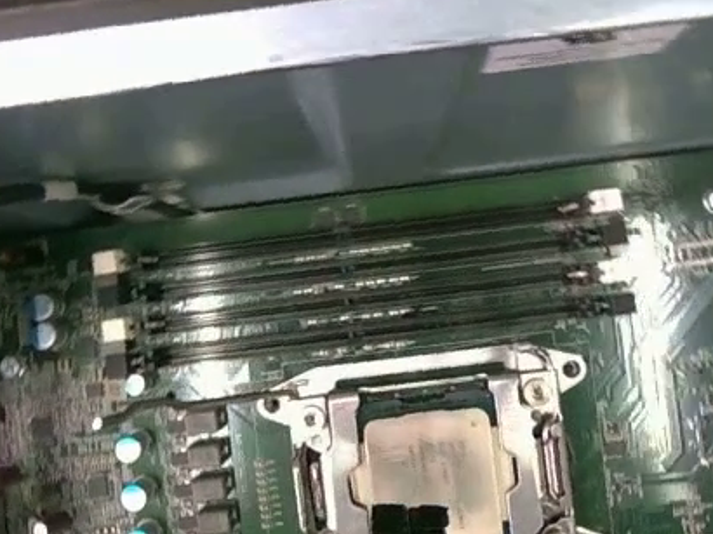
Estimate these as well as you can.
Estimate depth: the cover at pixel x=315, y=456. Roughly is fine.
8 in
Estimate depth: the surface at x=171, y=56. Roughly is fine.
3 in
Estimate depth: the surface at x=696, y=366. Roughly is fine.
8 in
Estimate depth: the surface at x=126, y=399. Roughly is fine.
9 in
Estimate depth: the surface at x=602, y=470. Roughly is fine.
8 in
